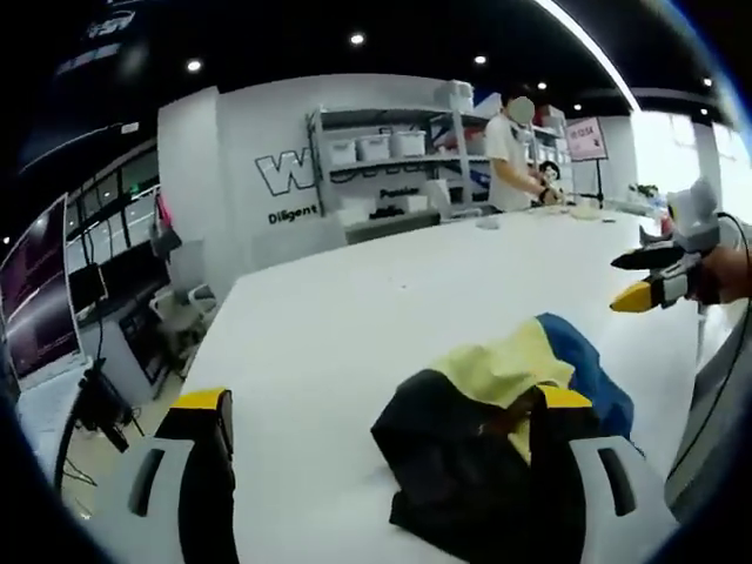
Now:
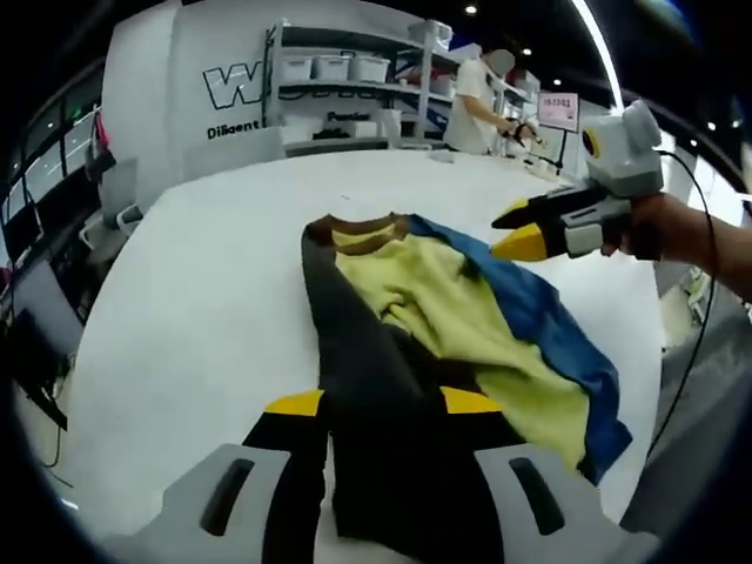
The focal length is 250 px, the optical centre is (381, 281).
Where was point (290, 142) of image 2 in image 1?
[349, 224]
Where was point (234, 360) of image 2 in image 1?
[323, 418]
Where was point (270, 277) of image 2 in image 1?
[349, 359]
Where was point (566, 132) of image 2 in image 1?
[598, 160]
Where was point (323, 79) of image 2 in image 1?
[369, 160]
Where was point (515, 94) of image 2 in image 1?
[545, 134]
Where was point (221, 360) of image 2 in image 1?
[313, 418]
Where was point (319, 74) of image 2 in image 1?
[364, 155]
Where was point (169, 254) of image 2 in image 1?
[257, 337]
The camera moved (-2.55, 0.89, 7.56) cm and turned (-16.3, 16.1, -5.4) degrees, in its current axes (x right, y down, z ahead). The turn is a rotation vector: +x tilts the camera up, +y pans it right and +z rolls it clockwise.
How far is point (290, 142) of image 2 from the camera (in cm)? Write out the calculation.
Match in image 1: (349, 224)
Lens distortion: too large to triangulate
Estimated depth: about 168.0 cm
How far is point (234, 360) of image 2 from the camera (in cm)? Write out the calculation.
Match in image 1: (323, 418)
Lens distortion: too large to triangulate
Estimated depth: about 16.7 cm
